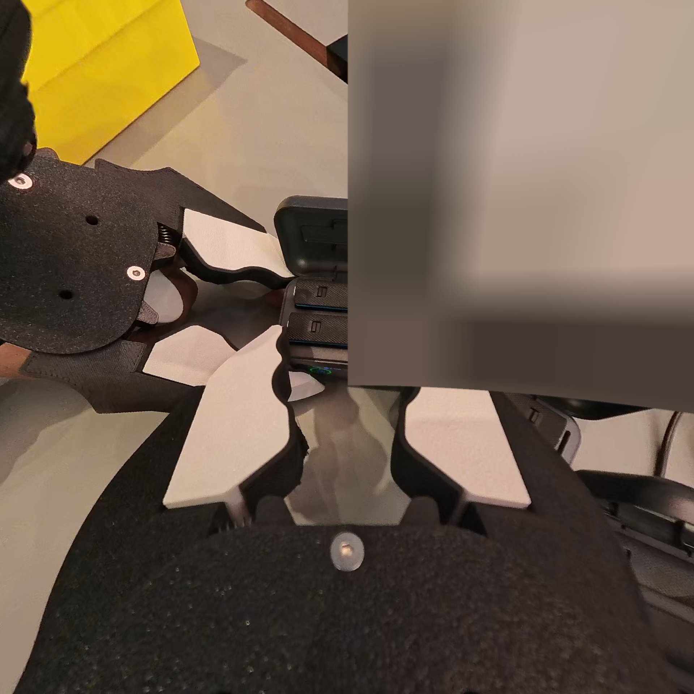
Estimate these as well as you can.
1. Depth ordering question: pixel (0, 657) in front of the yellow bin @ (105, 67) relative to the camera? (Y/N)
Y
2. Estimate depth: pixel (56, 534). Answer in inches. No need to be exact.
about 7 inches
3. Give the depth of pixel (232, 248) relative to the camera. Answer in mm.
about 145 millimetres
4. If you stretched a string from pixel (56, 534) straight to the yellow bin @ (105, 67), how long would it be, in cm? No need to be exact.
about 33 centimetres
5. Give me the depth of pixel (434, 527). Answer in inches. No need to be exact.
about 2 inches
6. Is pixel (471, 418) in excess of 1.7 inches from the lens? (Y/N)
Y
